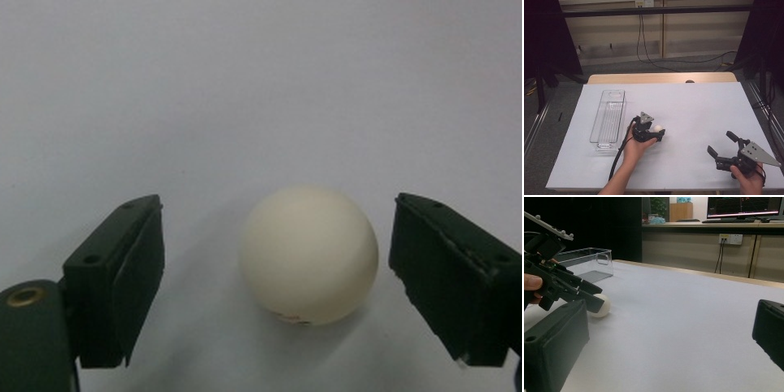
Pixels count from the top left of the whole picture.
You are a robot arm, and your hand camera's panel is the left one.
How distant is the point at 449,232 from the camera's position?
78 mm

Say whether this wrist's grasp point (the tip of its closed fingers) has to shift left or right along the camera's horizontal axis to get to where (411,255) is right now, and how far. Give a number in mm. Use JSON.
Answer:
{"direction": "right", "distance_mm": 34}

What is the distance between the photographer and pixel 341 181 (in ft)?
0.490

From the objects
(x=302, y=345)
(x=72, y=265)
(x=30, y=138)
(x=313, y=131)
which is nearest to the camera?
(x=72, y=265)

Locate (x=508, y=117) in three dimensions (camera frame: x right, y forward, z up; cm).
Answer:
(13.0, 19.2, 4.2)

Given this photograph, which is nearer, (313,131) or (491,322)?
(491,322)

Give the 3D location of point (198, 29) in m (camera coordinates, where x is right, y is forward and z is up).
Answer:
(-0.036, 0.197, 0.093)

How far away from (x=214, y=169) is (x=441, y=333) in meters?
0.096

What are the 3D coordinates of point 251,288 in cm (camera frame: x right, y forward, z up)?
(-0.3, 9.3, -2.4)

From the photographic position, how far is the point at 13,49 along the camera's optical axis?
0.166 m

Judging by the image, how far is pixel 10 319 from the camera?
56 millimetres

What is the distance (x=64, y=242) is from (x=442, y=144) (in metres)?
0.167

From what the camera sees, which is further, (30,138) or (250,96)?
(250,96)

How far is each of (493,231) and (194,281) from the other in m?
0.120

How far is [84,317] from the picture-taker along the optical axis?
2.51 inches

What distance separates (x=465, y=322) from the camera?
0.236ft

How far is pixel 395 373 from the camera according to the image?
4.30 inches

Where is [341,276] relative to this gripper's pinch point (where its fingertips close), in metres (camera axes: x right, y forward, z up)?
(0.016, -0.024, -0.013)

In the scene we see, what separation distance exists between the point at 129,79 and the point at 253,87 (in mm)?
60

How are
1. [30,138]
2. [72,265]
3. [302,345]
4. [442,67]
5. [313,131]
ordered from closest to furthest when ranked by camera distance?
[72,265] < [302,345] < [30,138] < [313,131] < [442,67]

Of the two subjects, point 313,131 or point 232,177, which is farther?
point 313,131

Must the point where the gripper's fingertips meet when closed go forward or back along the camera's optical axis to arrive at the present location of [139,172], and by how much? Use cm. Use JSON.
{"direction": "forward", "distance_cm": 2.3}

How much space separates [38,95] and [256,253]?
0.130 m

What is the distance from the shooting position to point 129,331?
0.071 metres

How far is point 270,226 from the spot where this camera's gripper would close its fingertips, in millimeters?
24

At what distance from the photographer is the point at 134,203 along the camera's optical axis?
90 mm

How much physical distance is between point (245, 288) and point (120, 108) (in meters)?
0.097
